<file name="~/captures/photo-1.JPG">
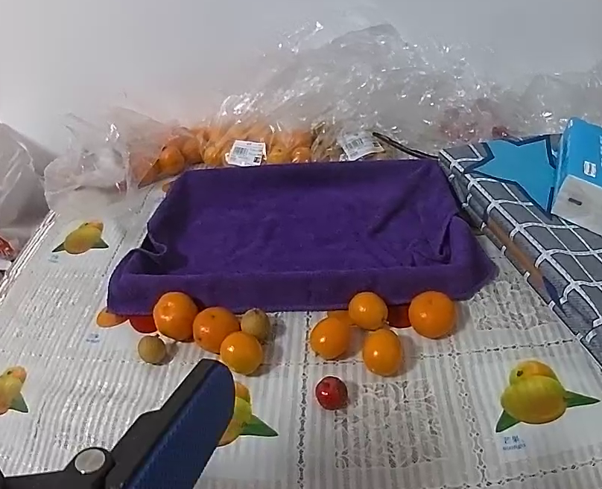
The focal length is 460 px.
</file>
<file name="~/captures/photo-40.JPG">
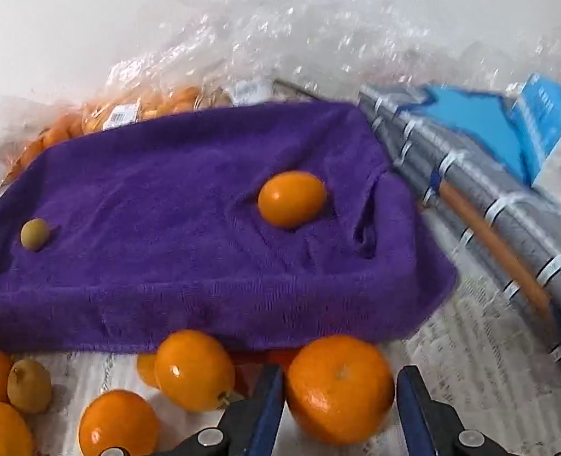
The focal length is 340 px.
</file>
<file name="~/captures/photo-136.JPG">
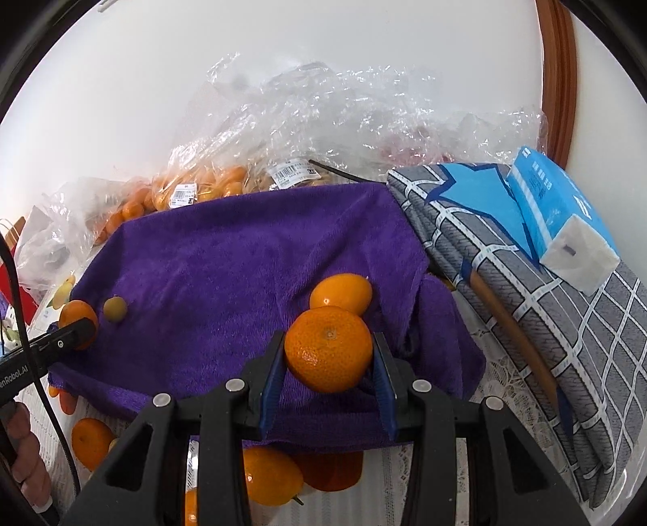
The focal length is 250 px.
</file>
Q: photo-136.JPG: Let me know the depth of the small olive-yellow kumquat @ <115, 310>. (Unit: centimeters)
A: 15.9 centimetres
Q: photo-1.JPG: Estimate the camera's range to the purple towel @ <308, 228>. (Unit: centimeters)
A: 51.3 centimetres
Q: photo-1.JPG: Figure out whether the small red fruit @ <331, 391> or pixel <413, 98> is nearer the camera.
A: the small red fruit @ <331, 391>
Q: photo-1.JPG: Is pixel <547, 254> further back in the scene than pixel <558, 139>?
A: no
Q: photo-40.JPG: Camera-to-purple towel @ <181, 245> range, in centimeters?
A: 19.7 centimetres
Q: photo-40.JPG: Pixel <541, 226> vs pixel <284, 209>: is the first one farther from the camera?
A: no
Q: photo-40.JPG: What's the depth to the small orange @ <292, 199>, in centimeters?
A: 18.3 centimetres
